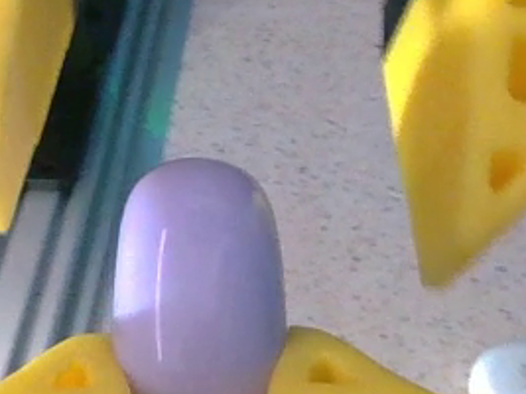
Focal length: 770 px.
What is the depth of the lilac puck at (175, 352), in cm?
8.0
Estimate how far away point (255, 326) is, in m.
0.081
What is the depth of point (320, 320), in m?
0.396
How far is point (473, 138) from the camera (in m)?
0.100
